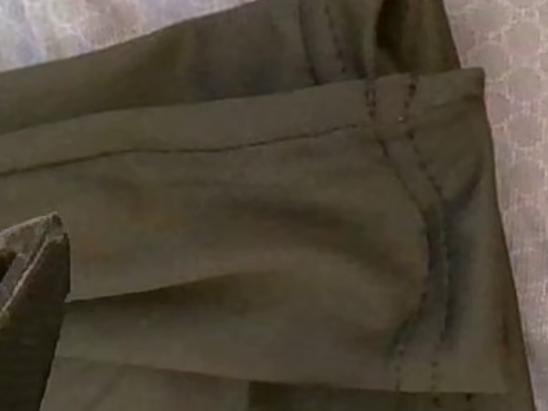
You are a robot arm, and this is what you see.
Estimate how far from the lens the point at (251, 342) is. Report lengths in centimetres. 18.3 centimetres.
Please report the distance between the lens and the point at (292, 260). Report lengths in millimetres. 180 millimetres.
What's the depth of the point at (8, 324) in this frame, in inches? 3.7 inches.
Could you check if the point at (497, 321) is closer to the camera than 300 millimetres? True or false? True.
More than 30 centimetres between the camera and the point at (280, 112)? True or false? False.
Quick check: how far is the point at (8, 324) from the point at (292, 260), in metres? 0.092 metres.
